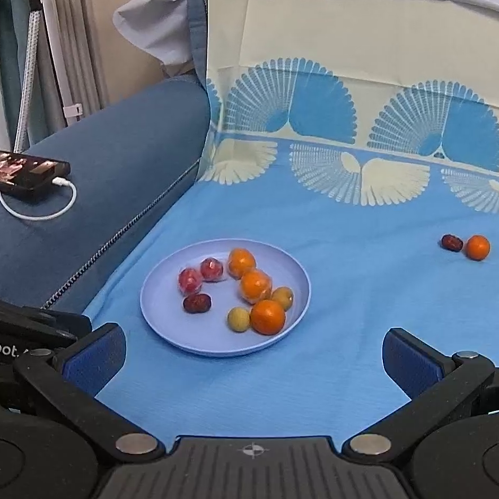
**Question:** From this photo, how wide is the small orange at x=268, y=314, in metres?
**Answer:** Probably around 0.04 metres.

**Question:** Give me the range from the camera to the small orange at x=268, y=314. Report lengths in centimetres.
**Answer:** 41 centimetres, roughly.

